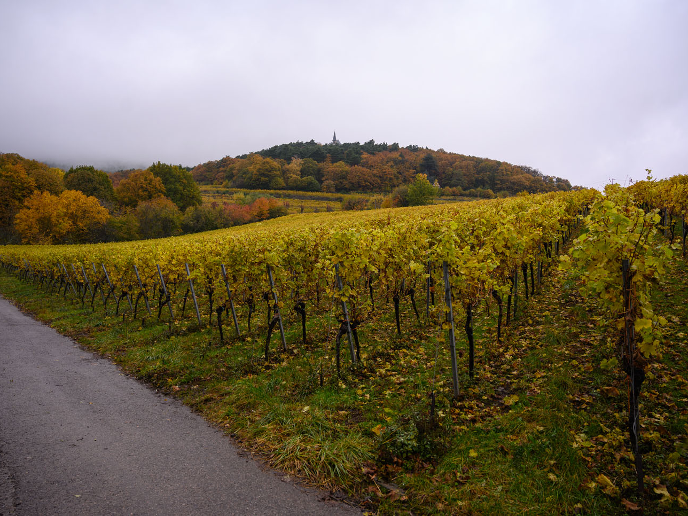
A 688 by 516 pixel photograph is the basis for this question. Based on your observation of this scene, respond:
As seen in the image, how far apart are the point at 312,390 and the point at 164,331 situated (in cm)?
625

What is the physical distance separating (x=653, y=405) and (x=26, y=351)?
44.2 feet

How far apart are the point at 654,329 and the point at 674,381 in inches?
90.7

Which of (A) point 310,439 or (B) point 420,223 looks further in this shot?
(B) point 420,223

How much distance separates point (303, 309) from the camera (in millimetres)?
7548

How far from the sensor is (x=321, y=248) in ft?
26.7

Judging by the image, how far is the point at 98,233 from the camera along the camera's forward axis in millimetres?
49711

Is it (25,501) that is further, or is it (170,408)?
(170,408)

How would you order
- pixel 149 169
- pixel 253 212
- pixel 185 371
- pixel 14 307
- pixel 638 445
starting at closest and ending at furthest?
pixel 638 445 < pixel 185 371 < pixel 14 307 < pixel 253 212 < pixel 149 169

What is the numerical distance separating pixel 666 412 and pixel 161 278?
480 inches

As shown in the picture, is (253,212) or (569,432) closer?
(569,432)

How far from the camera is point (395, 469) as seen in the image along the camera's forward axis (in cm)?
408

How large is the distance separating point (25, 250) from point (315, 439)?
128 feet

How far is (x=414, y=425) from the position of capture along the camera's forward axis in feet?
14.8

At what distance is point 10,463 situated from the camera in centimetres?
430

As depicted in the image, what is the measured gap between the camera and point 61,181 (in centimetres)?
6332

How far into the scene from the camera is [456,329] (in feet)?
18.4

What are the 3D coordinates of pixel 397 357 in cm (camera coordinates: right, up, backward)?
(110, -205, -686)

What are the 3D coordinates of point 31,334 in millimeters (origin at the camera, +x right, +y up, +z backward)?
(-10226, -2493, -10591)

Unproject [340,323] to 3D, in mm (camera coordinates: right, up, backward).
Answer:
(-76, -1337, -6769)

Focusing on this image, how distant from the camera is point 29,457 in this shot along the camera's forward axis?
4436mm

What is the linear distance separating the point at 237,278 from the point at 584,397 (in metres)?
7.87

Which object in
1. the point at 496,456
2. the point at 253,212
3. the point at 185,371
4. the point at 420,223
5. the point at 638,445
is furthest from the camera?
the point at 253,212
